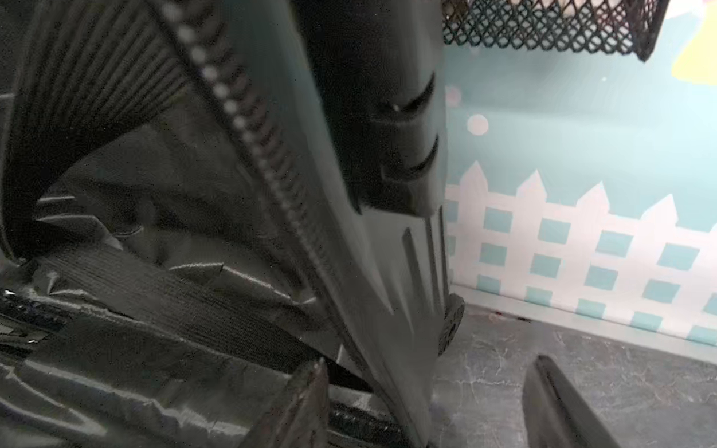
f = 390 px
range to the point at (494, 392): 38.4cm
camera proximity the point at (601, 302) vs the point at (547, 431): The point at (547, 431)
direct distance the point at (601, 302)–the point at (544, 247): 9.5cm
